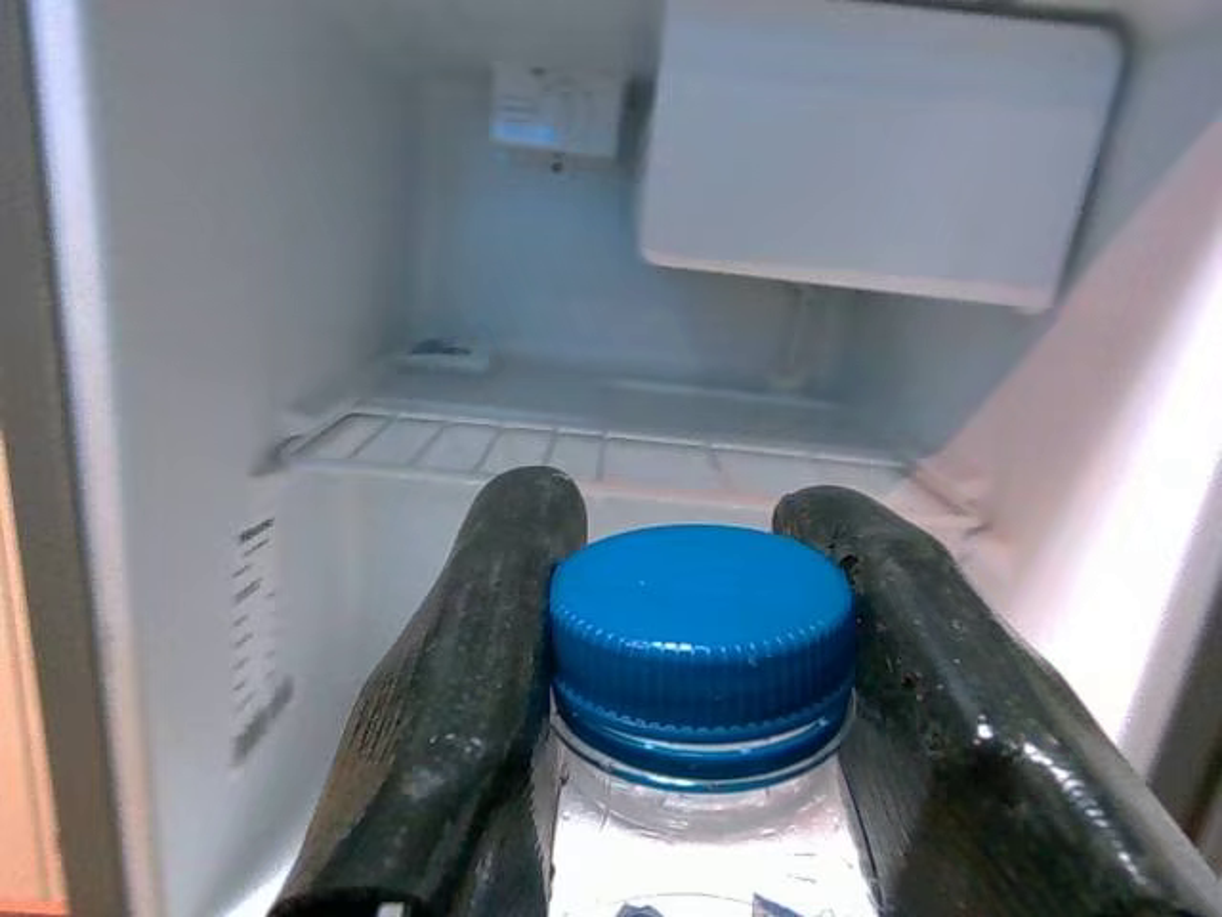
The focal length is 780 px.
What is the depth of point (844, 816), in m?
0.07
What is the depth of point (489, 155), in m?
0.53
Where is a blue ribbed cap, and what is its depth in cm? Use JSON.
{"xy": [701, 639], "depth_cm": 6.4}
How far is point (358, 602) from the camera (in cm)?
43.3
